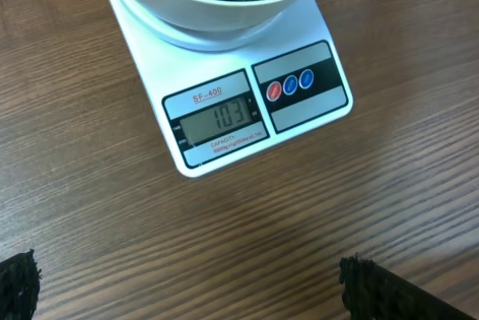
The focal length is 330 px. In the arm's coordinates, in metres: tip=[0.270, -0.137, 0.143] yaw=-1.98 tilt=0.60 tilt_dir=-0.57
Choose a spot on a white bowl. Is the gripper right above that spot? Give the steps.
White bowl: pixel (196, 13)
Spot straight below the gripper: (174, 229)
Offset right in the picture ≈ 0.006 m
Offset up in the picture ≈ 0.120 m
Picture right, in the arm's axes = (cos(yaw), sin(yaw)) = (cos(-1.98), sin(-1.98)) = (-0.398, -0.917)
Picture up, in the arm's axes = (-sin(yaw), cos(yaw)) = (0.917, -0.398)
Move = offset right × picture right + offset up × picture up = 0.006 × (-0.398, -0.917) + 0.120 × (0.917, -0.398) = (0.108, -0.053) m
Target = tip + move = (0.270, -0.137) + (0.108, -0.053) = (0.378, -0.190) m
Length of the move = √(0.108² + (-0.053)²) = 0.120 m
Lined up (within 0.02 m)? 0.120 ≥ 0.02, so no
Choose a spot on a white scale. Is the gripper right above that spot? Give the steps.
White scale: pixel (246, 86)
Spot straight below the gripper: (174, 229)
Offset right in the picture ≈ 0.051 m
Offset up in the picture ≈ 0.106 m
Picture right, in the arm's axes = (cos(yaw), sin(yaw)) = (cos(-1.98), sin(-1.98)) = (-0.398, -0.917)
Picture up, in the arm's axes = (-sin(yaw), cos(yaw)) = (0.917, -0.398)
Move = offset right × picture right + offset up × picture up = 0.051 × (-0.398, -0.917) + 0.106 × (0.917, -0.398) = (0.077, -0.089) m
Target = tip + move = (0.270, -0.137) + (0.077, -0.089) = (0.347, -0.226) m
Length of the move = √(0.077² + (-0.089)²) = 0.118 m
Lined up (within 0.02 m)? 0.118 ≥ 0.02, so no
